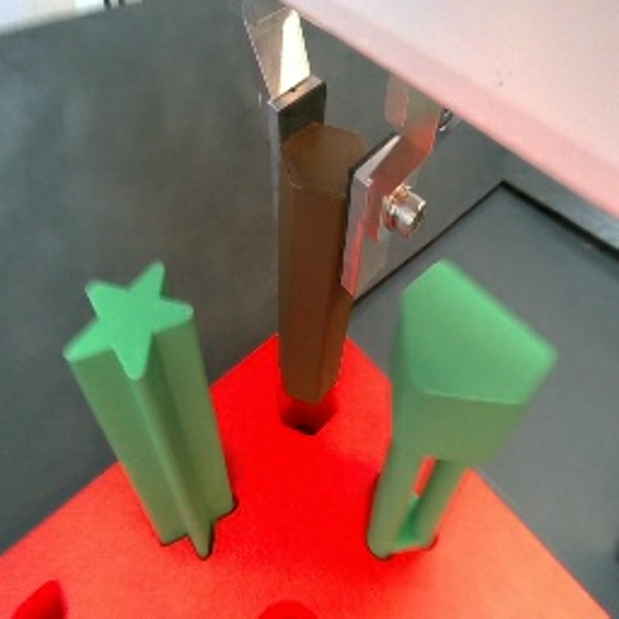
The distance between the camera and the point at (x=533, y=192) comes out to 40.4 cm.
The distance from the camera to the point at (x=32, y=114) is 20.9 cm.
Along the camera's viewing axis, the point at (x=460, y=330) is 10.9 cm out.
